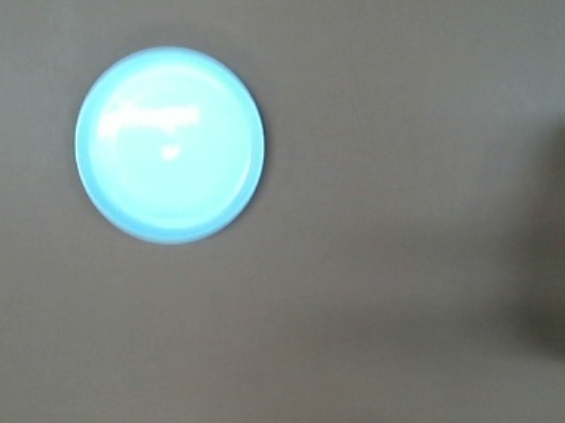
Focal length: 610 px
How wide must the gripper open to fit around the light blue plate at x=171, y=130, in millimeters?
Best guess: 184 mm.

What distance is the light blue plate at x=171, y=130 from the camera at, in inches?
Estimated at 23.8 in.

